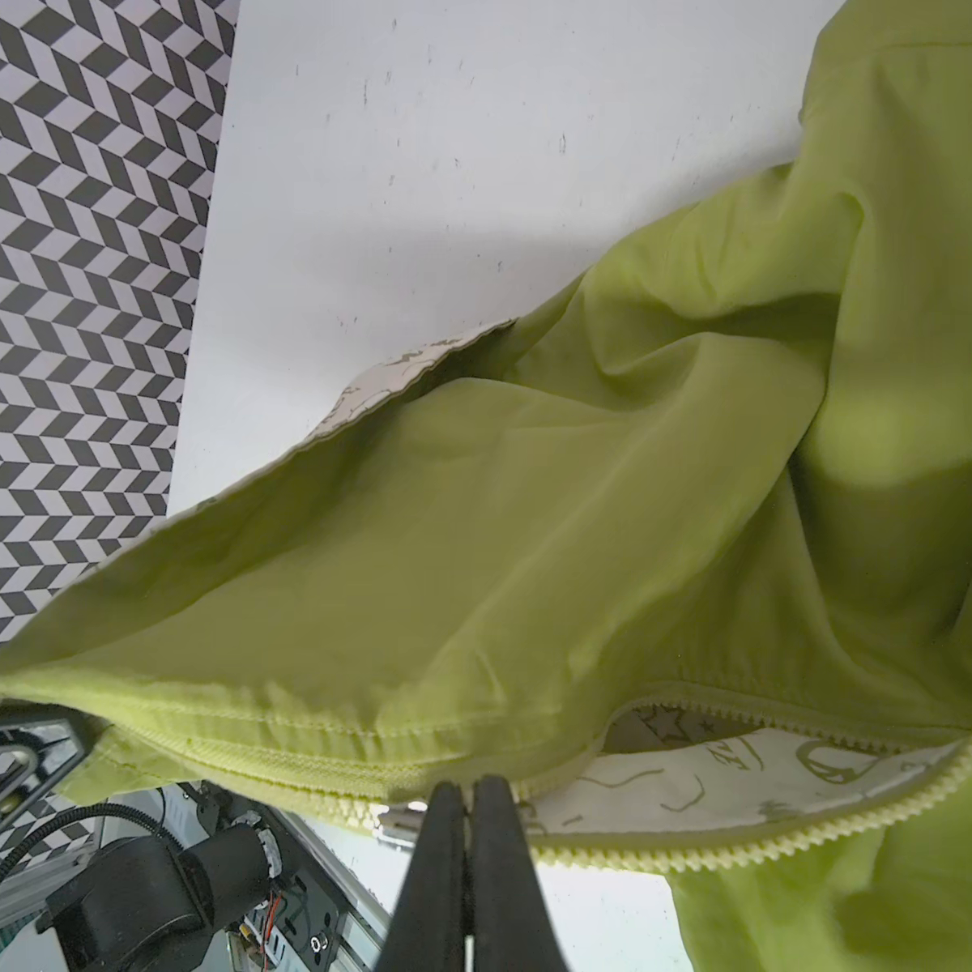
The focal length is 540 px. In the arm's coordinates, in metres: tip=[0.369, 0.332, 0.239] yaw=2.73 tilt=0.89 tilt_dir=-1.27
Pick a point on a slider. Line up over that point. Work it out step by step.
Slider: pixel (398, 816)
Spot straight below the gripper: (699, 681)
Offset right in the picture ~ -0.023 m
Offset up in the picture ~ -0.010 m
Picture right, in the arm's axes = (cos(yaw), sin(yaw)) = (cos(2.73), sin(2.73)) = (-0.916, 0.400)
Picture up, in the arm's axes = (-sin(yaw), cos(yaw)) = (-0.400, -0.916)
Move = offset right * picture right + offset up * picture up = -0.023 * (-0.916, 0.400) + (-0.010) * (-0.400, -0.916) = (0.025, 0.000) m
New position = tip + move = (0.369, 0.332) + (0.025, 0.000) = (0.394, 0.332) m
Distance to move = sqrt(0.025**2 + 0.000**2) = 0.025 m
Lined up before moving (within 0.02 m)? 0.025 >= 0.02, so no
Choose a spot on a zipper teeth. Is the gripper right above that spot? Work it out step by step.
Zipper teeth: pixel (802, 841)
Spot straight below the gripper: (699, 681)
Offset right in the picture ~ 0.047 m
Offset up in the picture ~ -0.015 m
Picture right, in the arm's axes = (cos(yaw), sin(yaw)) = (cos(2.73), sin(2.73)) = (-0.916, 0.400)
Picture up, in the arm's axes = (-sin(yaw), cos(yaw)) = (-0.400, -0.916)
Move = offset right * picture right + offset up * picture up = 0.047 * (-0.916, 0.400) + (-0.015) * (-0.400, -0.916) = (-0.037, 0.033) m
New position = tip + move = (0.369, 0.332) + (-0.037, 0.033) = (0.332, 0.365) m
Distance to move = sqrt((-0.037)**2 + 0.033**2) = 0.050 m
Lined up (within 0.02 m)? 0.050 >= 0.02, so no
